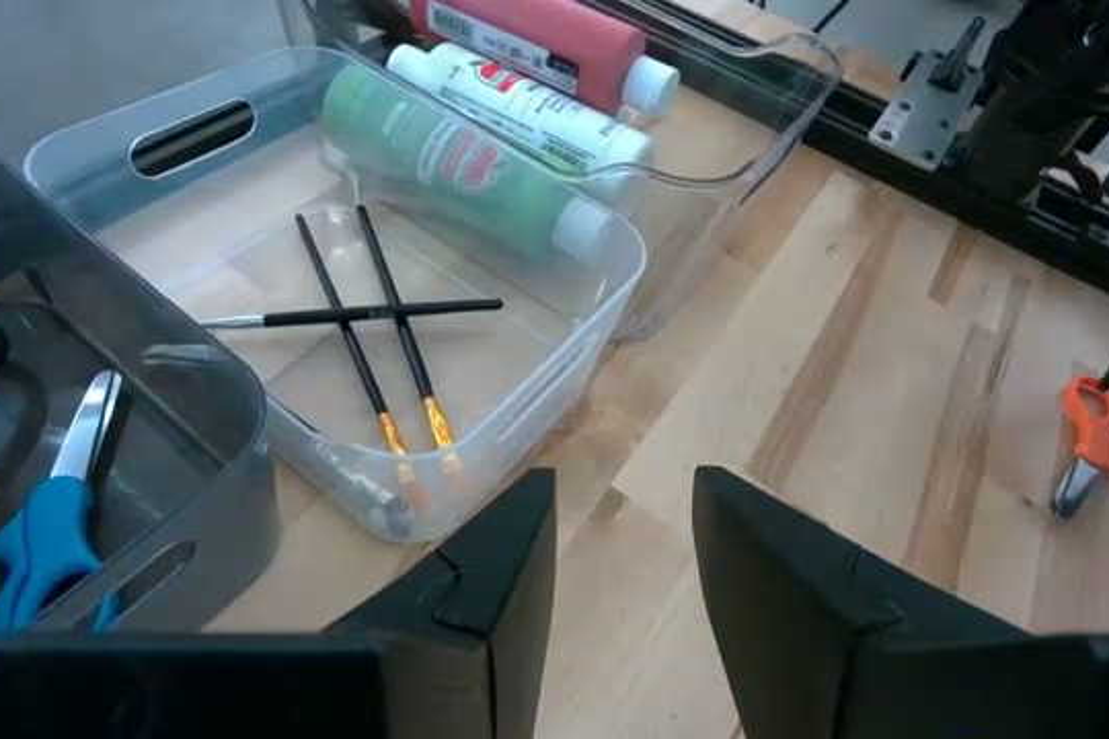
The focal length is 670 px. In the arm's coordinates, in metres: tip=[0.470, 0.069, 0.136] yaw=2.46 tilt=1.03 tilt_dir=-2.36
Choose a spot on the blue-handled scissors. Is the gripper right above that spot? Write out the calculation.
Blue-handled scissors: at (40, 547)
Spot straight below the gripper: (523, 704)
Error right in the image ≈ -0.159 m
Error up in the image ≈ 0.036 m
Image right, in the arm's axes = (cos(yaw), sin(yaw)) = (cos(2.46), sin(2.46)) = (-0.777, 0.630)
Image up, in the arm's axes = (-sin(yaw), cos(yaw)) = (-0.630, -0.777)
Move = error right · image right + error up · image up = -0.159 · (-0.777, 0.630) + 0.036 · (-0.630, -0.777) = (0.101, -0.128) m
Target = tip + move = (0.470, 0.069) + (0.101, -0.128) = (0.571, -0.059) m
Distance to move = √(0.101² + (-0.128)²) = 0.163 m
Lined up (within 0.02 m)? 0.163 ≥ 0.02, so no
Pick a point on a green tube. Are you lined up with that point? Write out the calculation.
Green tube: at (401, 140)
Spot straight below the gripper: (523, 704)
Error right in the image ≈ -0.075 m
Error up in the image ≈ 0.237 m
Image right, in the arm's axes = (cos(yaw), sin(yaw)) = (cos(2.46), sin(2.46)) = (-0.777, 0.630)
Image up, in the arm's axes = (-sin(yaw), cos(yaw)) = (-0.630, -0.777)
Move = error right · image right + error up · image up = -0.075 · (-0.777, 0.630) + 0.237 · (-0.630, -0.777) = (-0.091, -0.231) m
Target = tip + move = (0.470, 0.069) + (-0.091, -0.231) = (0.379, -0.162) m
Distance to move = √((-0.091)² + (-0.231)²) = 0.248 m
Lined up (within 0.02 m)? 0.248 ≥ 0.02, so no
